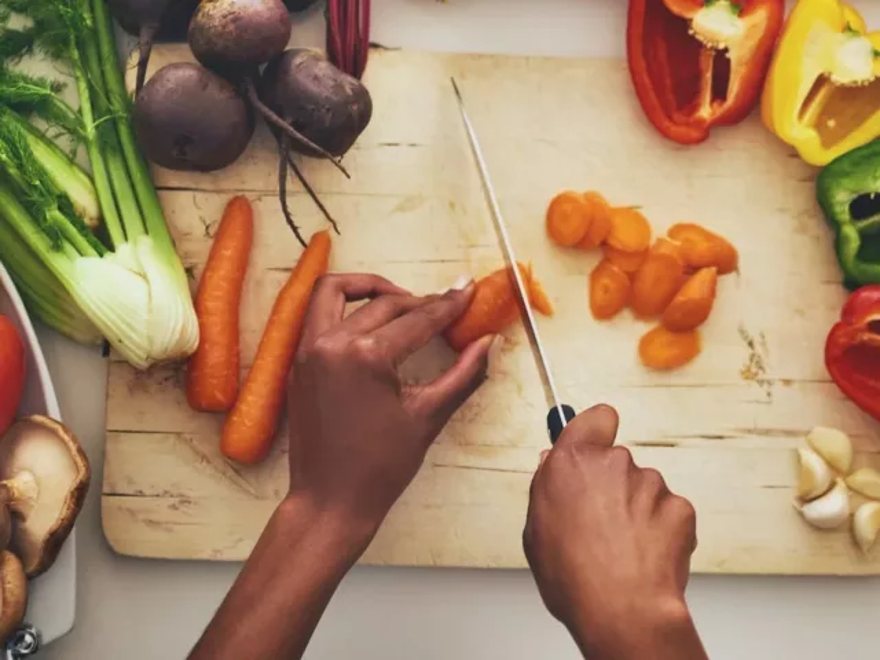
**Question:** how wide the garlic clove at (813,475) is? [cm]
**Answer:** 2.1 cm.

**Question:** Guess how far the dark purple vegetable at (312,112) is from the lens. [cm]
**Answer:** 83.6 cm.

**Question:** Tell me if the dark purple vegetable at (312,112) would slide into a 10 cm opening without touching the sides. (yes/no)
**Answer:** Yes.

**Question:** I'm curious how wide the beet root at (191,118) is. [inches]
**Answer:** 2.7 in.

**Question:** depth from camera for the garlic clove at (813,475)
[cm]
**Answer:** 87.0 cm.

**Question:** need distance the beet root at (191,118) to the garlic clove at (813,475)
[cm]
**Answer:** 42.5 cm.

